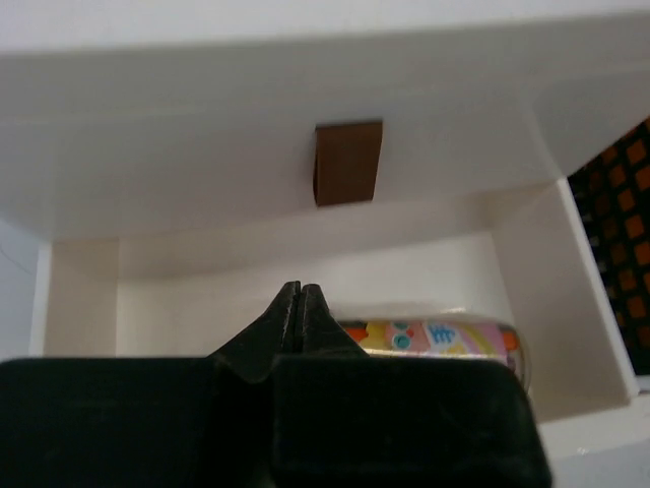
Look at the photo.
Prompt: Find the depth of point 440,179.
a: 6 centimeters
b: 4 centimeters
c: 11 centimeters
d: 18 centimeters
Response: d

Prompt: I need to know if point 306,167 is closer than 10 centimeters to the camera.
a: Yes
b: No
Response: b

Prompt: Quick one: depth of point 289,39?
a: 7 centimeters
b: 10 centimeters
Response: b

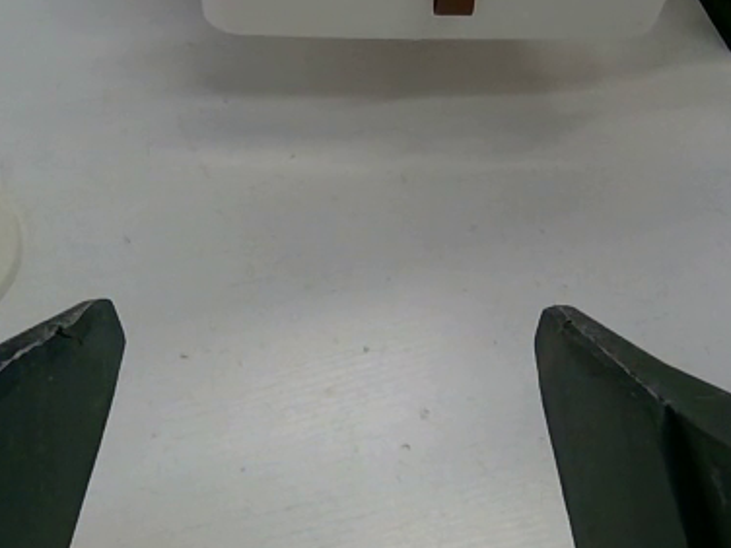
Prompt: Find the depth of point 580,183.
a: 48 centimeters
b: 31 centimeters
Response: a

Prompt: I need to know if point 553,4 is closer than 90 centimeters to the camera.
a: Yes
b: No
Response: a

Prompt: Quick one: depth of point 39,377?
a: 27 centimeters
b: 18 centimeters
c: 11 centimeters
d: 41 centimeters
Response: c

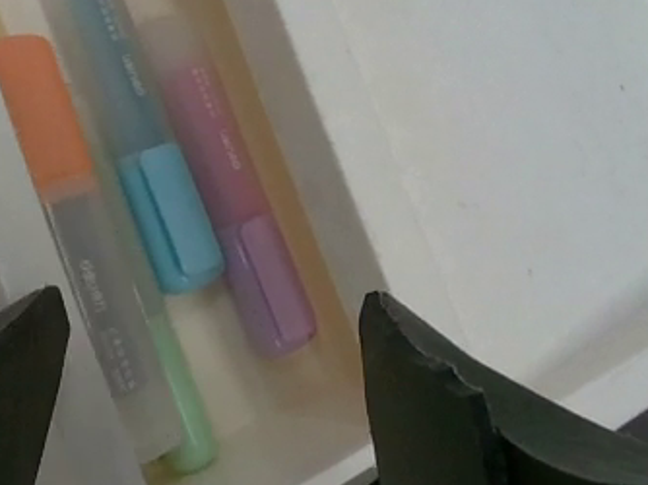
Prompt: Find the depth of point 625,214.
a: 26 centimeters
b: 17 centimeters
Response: a

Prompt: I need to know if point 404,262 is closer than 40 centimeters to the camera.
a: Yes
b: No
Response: a

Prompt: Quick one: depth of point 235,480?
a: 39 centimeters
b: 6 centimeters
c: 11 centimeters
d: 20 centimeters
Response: d

